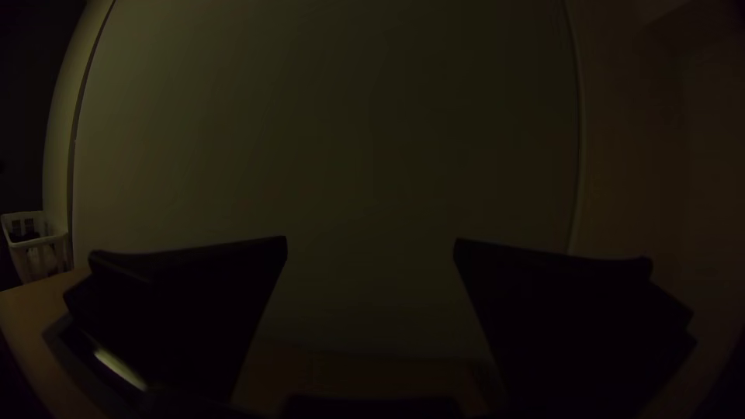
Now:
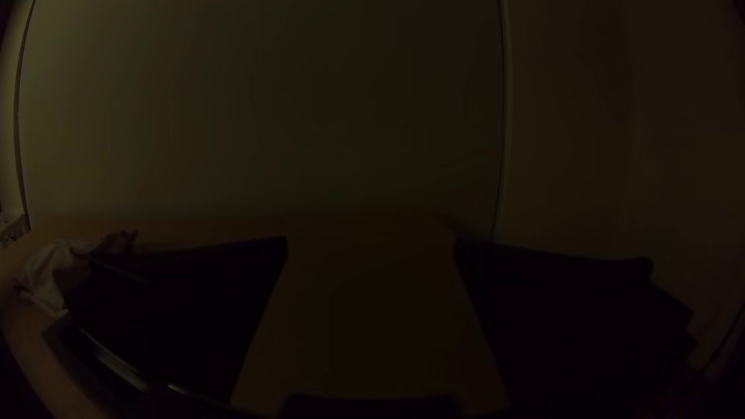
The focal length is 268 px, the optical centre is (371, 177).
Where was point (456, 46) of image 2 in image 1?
[529, 216]
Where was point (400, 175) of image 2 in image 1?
[450, 335]
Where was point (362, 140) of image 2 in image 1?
[422, 305]
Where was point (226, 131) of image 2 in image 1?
[293, 273]
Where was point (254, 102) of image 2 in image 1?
[324, 255]
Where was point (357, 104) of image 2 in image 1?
[424, 273]
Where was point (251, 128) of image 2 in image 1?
[318, 277]
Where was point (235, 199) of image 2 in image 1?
[294, 329]
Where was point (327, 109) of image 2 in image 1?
[395, 275]
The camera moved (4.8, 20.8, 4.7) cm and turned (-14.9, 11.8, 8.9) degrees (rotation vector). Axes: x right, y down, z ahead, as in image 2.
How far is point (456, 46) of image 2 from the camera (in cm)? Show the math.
Match in image 1: (529, 216)
Lens distortion: too large to triangulate
Estimated depth: about 57.4 cm
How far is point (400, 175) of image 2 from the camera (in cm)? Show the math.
Match in image 1: (450, 335)
Lens distortion: too large to triangulate
Estimated depth: about 61.7 cm
